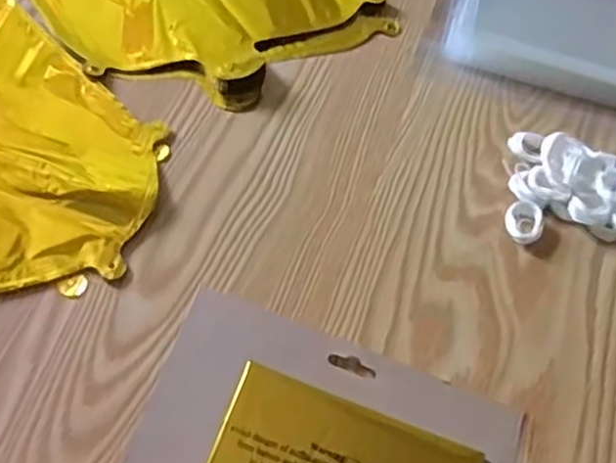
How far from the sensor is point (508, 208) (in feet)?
1.536

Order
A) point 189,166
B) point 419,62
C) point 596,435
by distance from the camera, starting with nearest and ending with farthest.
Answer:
point 596,435 < point 189,166 < point 419,62

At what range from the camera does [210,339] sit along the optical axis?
403 millimetres

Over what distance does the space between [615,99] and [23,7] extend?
457mm

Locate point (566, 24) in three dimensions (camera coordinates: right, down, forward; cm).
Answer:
(20.0, -16.3, 54.8)

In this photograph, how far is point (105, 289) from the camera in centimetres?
41.2

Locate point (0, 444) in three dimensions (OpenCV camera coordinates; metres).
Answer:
(-0.162, 0.110, 0.364)

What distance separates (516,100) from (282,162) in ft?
0.615

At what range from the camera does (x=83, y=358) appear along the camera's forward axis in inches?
15.46

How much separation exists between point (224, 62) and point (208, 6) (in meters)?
0.062

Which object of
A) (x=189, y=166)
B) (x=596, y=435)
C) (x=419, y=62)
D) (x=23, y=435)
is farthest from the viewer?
(x=419, y=62)

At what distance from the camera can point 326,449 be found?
0.376 metres

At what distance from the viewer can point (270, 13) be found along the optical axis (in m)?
0.539

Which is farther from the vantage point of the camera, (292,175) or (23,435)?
(292,175)

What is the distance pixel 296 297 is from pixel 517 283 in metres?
0.139

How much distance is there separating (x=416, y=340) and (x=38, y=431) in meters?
0.217

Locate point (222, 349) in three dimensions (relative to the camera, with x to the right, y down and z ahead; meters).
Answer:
(-0.050, 0.065, 0.399)

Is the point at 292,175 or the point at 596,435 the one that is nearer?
the point at 596,435

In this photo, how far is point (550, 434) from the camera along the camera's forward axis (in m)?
0.405

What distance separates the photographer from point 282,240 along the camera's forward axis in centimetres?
44.7

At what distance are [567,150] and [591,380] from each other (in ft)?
0.496

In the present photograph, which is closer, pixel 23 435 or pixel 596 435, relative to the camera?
pixel 23 435

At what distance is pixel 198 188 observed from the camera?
455mm
